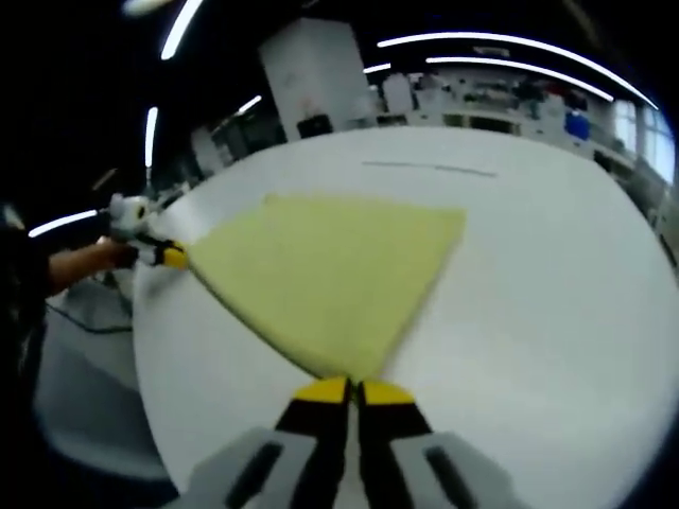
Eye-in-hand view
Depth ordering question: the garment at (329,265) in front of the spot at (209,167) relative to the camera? Yes
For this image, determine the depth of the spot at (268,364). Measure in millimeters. 151 mm
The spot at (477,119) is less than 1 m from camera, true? No
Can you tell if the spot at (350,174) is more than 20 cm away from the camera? Yes
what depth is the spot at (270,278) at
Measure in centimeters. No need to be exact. 20 cm
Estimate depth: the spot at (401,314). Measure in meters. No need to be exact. 0.14 m
